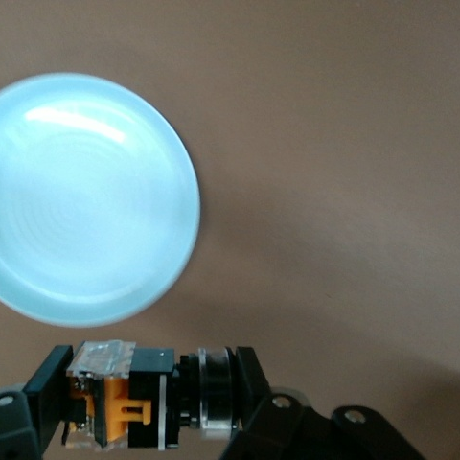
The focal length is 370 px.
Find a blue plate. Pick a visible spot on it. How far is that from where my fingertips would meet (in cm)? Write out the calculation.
Where the fingertips would meet: at (153, 374), depth ≈ 16.4 cm
Blue plate: at (72, 191), depth ≈ 28.4 cm
Ahead = object depth − fingertip depth = 28.4 − 16.4 = 12.0 cm
Right of the fingertips ≈ -6.9 cm
Down from the fingertips ≈ -9.5 cm
Distance = √(ahead² + right² + down²) = √(12.0² + (-6.9)² + (-9.5)²) = 16.8 cm
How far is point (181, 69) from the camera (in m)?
0.274
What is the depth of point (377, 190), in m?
0.299
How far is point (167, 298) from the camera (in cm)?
30.9
